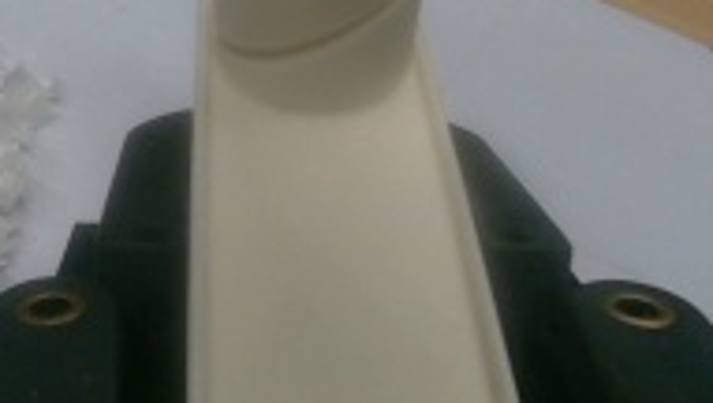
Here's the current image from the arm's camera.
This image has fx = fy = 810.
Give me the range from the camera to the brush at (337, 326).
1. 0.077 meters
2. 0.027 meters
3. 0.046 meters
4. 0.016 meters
1. 0.077 meters
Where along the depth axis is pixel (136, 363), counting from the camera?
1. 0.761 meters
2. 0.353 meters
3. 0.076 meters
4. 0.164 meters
3. 0.076 meters
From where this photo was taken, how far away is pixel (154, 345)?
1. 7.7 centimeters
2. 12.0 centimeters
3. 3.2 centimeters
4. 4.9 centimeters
1. 7.7 centimeters
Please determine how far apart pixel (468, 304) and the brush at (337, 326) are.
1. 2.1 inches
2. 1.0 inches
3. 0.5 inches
3. 0.5 inches
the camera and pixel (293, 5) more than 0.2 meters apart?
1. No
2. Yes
1. No
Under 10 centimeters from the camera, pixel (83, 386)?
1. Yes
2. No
1. Yes
